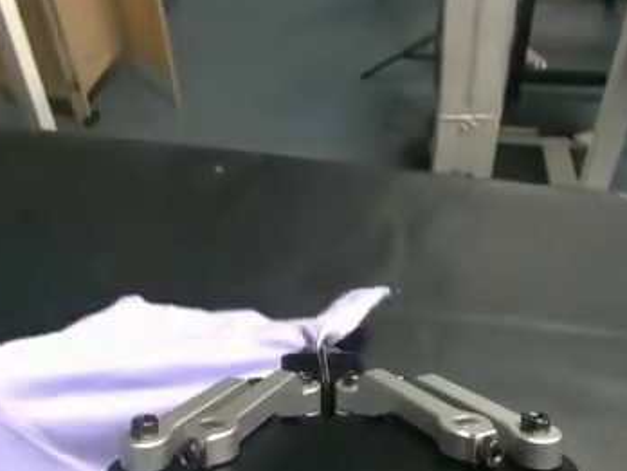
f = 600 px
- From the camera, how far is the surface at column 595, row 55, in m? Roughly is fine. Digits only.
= 2.37
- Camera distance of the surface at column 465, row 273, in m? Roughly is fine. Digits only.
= 0.33
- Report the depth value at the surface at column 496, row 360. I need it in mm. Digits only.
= 288
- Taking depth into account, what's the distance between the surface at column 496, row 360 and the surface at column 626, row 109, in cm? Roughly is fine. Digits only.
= 113
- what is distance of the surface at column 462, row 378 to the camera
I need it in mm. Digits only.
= 281
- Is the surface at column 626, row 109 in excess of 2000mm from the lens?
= no
